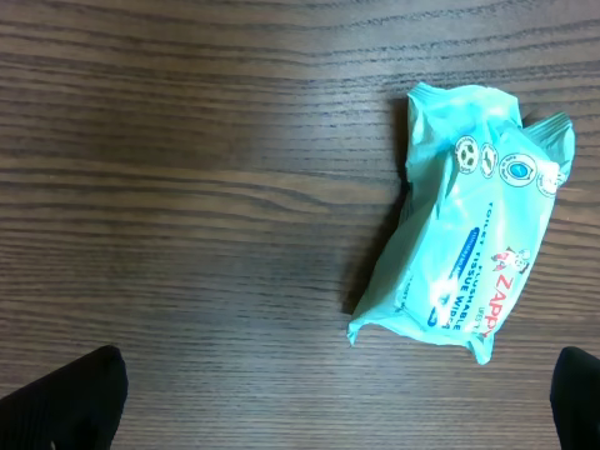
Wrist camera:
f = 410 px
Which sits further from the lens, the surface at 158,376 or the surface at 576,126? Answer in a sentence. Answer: Of the surface at 576,126 and the surface at 158,376, the more distant from the viewpoint is the surface at 158,376.
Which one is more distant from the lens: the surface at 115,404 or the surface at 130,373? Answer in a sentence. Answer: Between the surface at 130,373 and the surface at 115,404, the one that lies farther from the camera is the surface at 130,373.
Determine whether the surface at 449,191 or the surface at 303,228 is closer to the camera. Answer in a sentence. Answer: In this photo, of the surface at 449,191 and the surface at 303,228, the one closer to the camera is the surface at 449,191.
